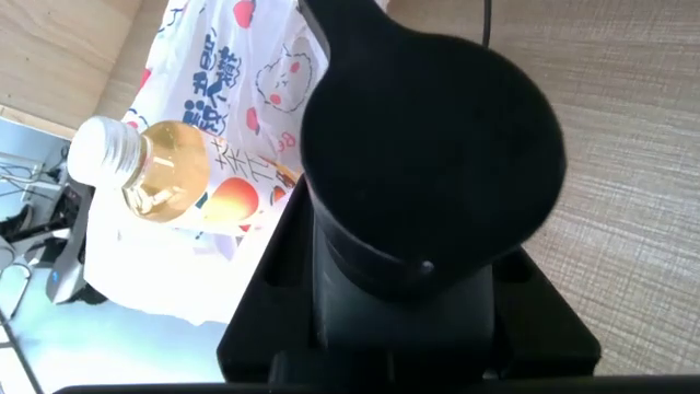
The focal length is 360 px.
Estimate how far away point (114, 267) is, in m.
0.281
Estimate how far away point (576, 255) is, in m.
0.213
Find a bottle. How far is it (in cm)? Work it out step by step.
Pixel: (198, 185)
Endpoints: (159, 222), (196, 129)
Span in pixels = sqrt((196 - 159)^2 + (222 - 129)^2) = 100 px
True span: about 6.7 cm
Distance = focal length * true span / span in pixels = 360 * 6.7 / 100 = 24.1 cm
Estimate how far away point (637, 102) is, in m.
0.217
